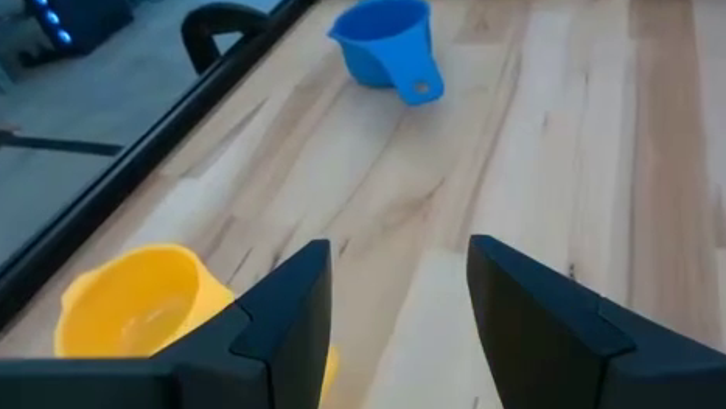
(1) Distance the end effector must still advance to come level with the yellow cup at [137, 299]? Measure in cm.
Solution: Roughly 13.2 centimeters
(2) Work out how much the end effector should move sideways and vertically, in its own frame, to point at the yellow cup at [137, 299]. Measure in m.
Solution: Left: 0.124 meters / down: 0.100 meters
